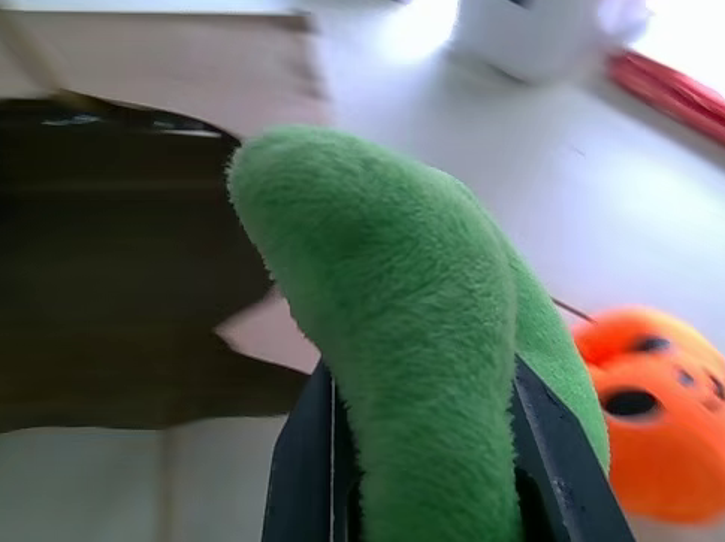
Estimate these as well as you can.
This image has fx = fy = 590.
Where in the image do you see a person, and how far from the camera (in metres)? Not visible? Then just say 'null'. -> null
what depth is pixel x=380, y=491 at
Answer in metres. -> The depth is 0.061 m.
